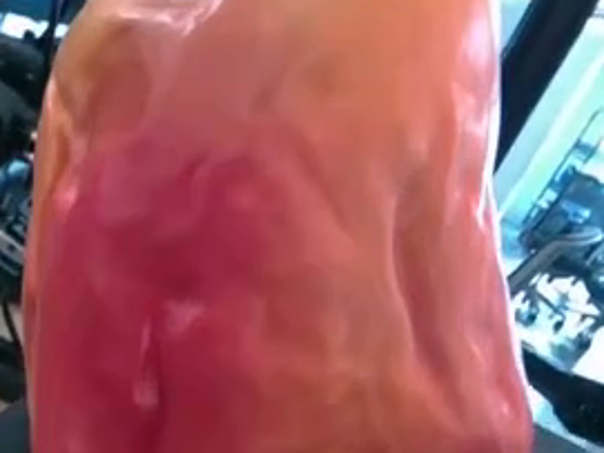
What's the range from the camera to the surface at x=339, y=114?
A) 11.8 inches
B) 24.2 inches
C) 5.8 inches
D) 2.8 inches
D)
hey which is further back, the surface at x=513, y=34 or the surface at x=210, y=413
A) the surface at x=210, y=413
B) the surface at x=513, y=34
B)
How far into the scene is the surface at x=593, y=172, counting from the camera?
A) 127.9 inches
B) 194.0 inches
B)
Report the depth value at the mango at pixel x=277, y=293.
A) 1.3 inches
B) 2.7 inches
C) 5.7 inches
B)
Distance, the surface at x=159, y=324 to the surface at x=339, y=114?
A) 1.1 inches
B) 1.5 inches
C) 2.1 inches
A)
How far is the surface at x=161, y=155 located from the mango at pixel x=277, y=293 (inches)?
0.7 inches
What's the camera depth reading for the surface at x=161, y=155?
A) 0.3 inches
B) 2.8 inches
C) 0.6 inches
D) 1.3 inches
B)
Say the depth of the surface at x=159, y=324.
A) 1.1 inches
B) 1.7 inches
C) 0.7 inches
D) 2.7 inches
D)
